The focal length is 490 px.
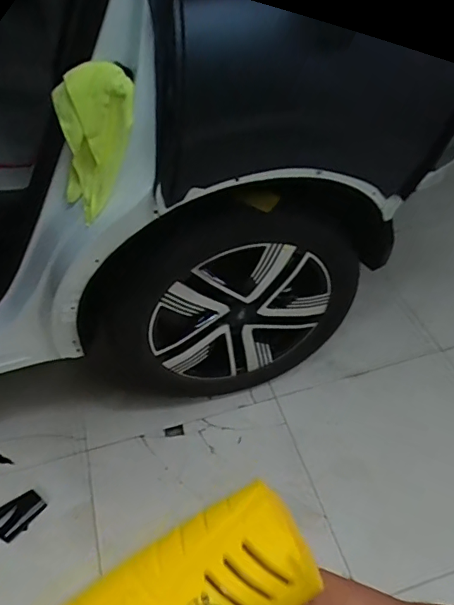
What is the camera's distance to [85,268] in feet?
3.424

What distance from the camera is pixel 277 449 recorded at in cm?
148.9

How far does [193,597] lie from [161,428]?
1.274m

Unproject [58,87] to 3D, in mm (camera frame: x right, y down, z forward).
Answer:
(-304, -389, 877)

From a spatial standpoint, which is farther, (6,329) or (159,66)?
(6,329)

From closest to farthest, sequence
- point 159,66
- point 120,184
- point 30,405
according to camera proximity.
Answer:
point 159,66 → point 120,184 → point 30,405

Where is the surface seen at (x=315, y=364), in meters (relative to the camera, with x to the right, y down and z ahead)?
(0.285, 0.200, 1.557)

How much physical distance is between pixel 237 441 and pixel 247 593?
124.6cm

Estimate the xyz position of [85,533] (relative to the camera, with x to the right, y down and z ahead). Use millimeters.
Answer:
(-383, 625, 1310)

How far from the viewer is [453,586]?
1202mm

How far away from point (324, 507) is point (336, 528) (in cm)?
6.0

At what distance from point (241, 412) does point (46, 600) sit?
0.719 meters

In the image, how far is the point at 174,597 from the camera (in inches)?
10.27

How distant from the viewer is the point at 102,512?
133.0cm

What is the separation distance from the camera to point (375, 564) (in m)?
1.249

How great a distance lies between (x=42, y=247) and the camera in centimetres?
110.3

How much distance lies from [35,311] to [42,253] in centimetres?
15.0

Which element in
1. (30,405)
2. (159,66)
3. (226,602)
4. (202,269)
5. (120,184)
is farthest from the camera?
(30,405)

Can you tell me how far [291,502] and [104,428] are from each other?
60.1 centimetres

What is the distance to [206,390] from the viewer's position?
1508mm

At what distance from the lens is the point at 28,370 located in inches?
53.39

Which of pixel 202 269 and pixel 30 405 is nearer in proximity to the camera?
pixel 202 269

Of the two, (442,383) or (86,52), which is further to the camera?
(442,383)
